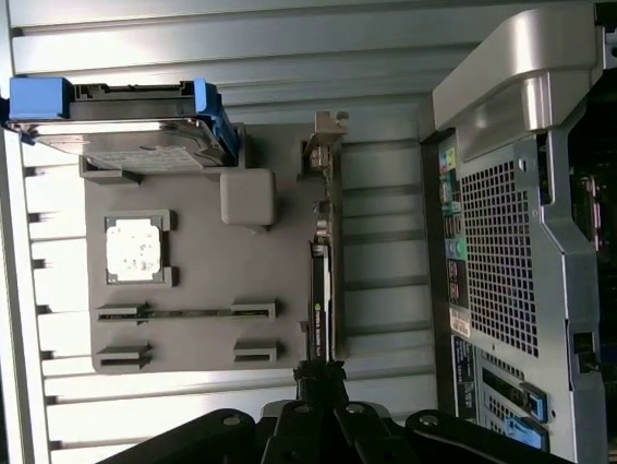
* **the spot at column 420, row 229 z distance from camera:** 38cm.
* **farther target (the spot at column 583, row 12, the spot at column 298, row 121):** The spot at column 298, row 121.
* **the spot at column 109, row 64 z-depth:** 37cm.
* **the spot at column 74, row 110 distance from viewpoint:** 21cm.
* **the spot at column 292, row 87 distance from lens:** 38cm.
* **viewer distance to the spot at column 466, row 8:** 38cm.
